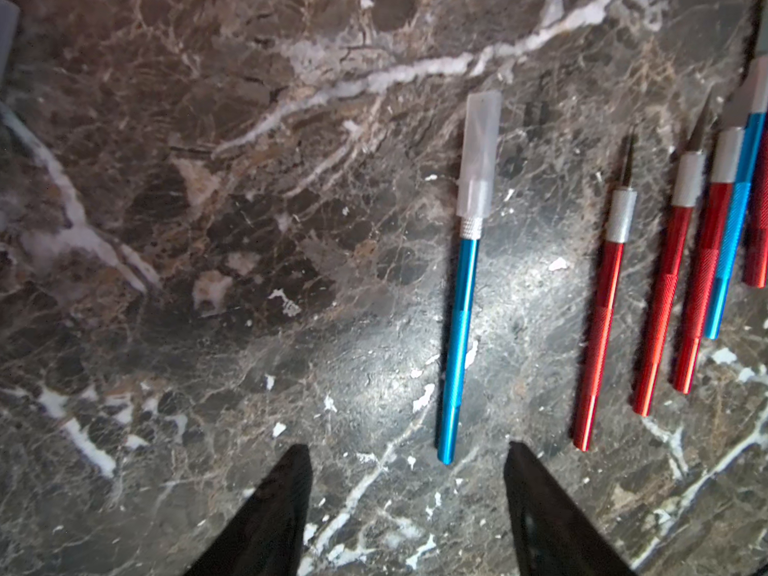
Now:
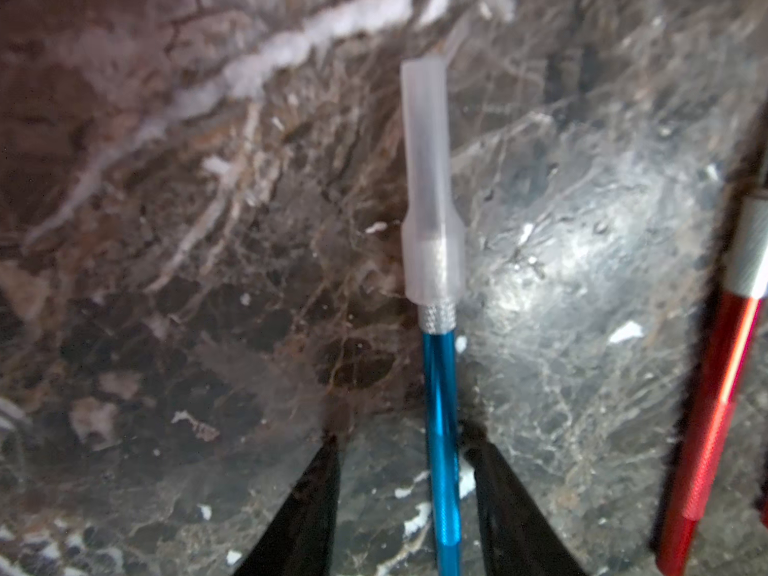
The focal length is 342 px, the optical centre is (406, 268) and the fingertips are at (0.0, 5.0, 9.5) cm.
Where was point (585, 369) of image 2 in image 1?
[535, 286]
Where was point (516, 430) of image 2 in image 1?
[493, 327]
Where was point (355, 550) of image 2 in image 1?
[373, 427]
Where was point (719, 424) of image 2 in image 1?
[607, 327]
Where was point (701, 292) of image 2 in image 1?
[595, 244]
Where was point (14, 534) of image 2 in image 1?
[99, 395]
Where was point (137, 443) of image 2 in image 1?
[237, 313]
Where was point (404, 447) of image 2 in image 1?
[423, 335]
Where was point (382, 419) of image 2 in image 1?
[412, 310]
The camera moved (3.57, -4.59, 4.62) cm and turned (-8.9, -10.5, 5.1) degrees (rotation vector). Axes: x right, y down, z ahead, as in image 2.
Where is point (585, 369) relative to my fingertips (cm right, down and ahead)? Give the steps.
In image 1: (535, 286)
Lens distortion: small
Corrected for the turn = (535, 286) rotated by (8.9, 10.5, -5.1) degrees = (613, 216)
Parallax in y = 216 - 369 = -153 px
Pixels from centre = 216 - 268 = -52 px
Depth = (focal length * move down - pixels from centre * move ahead) / parallax = (342 * (-4.59) - (-52) * 4.62) / (-153) = (-1569.78 - (-240.24)) / (-153) = -1329.54 / (-153) = 8.7 cm
Right of the camera: about 4.6 cm
Down from the camera: about 2.4 cm
Offset = (right, down, depth) - fingertips = (4.6, 2.4, 8.7) - (0.0, 5.0, 9.5) = (4.6, -2.6, -0.8) cm
Would closing now pinch that exact spot? no
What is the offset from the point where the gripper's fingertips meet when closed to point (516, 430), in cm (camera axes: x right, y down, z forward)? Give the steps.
In image 1: (493, 327)
Lens distortion: small
Corrected for the turn = (493, 327) rotated by (8.9, 10.5, -5.1) degrees = (565, 264)
Parallax in y = 264 - 430 = -166 px
Pixels from centre = 264 - 268 = -4 px
Depth = (focal length * move down - pixels from centre * move ahead) / parallax = (342 * (-4.59) - (-4) * 4.62) / (-166) = (-1569.78 - (-18.48)) / (-166) = -1551.3 / (-166) = 9.3 cm
Right of the camera: about 3.0 cm
Down from the camera: about 4.1 cm
Offset = (right, down, depth) - fingertips = (3.0, 4.1, 9.3) - (0.0, 5.0, 9.5) = (3.0, -0.9, -0.2) cm
Would closing now pinch that exact spot? maybe
